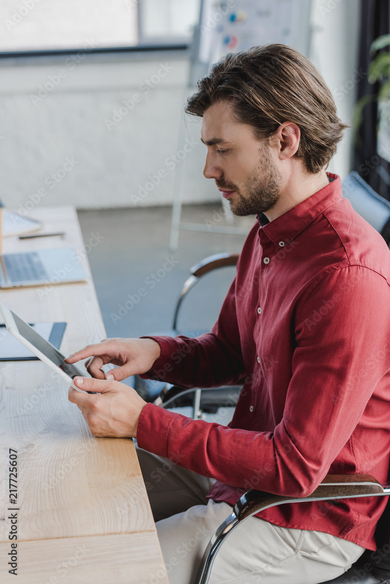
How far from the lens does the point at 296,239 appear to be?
1.01m

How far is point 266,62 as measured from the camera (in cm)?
98

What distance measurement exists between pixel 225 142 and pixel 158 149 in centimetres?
374

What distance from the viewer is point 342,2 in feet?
12.7

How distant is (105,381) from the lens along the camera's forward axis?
94 centimetres

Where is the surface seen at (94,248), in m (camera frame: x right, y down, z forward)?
(-0.73, -0.31, 3.98)

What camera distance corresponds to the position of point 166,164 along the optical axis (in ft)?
15.3

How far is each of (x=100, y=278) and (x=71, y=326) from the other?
2214 millimetres

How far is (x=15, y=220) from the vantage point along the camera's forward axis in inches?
83.1

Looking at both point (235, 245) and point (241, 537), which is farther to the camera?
point (235, 245)

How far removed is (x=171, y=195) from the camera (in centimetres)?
478

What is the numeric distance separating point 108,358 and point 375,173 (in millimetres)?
3203

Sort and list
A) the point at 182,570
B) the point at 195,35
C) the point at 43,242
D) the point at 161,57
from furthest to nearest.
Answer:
the point at 161,57 > the point at 195,35 > the point at 43,242 > the point at 182,570

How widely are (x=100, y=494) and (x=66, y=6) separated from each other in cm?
445

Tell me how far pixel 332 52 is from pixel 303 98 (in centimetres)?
345

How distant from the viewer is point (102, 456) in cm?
89

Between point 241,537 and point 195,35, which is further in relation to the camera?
point 195,35

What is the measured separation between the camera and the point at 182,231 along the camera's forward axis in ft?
14.1

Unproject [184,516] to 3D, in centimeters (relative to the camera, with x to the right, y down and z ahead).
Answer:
(-2, 43, 104)

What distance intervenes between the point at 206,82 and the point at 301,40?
107 inches

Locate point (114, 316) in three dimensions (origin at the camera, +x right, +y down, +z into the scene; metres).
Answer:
(-0.45, 0.14, 3.07)

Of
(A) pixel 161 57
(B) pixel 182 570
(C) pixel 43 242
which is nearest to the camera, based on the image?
(B) pixel 182 570

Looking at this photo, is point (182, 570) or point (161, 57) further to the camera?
point (161, 57)
